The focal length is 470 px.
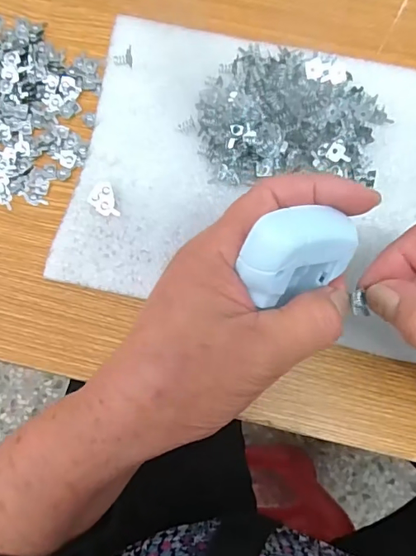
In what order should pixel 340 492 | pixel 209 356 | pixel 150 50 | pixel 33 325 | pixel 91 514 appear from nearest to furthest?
pixel 209 356, pixel 91 514, pixel 33 325, pixel 150 50, pixel 340 492

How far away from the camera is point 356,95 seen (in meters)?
0.307

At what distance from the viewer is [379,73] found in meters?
0.318

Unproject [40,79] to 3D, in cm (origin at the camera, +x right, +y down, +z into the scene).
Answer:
(-11.3, -13.2, 31.4)

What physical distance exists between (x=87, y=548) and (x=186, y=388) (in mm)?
111

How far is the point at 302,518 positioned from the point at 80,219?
539mm

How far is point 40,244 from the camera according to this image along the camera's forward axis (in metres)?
0.297

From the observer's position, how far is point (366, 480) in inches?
39.31

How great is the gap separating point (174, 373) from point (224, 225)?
0.067m

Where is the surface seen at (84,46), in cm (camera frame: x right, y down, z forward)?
(-8.6, -15.9, 32.6)

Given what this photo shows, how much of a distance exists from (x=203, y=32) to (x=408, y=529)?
493 millimetres

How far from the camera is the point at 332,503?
0.680 meters

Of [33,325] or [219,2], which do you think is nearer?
[33,325]

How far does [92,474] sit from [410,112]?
0.283 m

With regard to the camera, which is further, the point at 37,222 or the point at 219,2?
the point at 219,2

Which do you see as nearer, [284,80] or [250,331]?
[250,331]

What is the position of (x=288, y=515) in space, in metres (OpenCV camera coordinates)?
(0.109, 0.325, 0.642)

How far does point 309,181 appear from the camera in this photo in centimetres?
20.5

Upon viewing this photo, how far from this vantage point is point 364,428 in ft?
0.918

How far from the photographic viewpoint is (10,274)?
0.959 feet

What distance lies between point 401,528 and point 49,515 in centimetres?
42.0

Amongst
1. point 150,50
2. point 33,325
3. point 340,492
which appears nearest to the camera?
point 33,325

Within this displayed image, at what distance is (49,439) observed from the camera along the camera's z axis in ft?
0.625
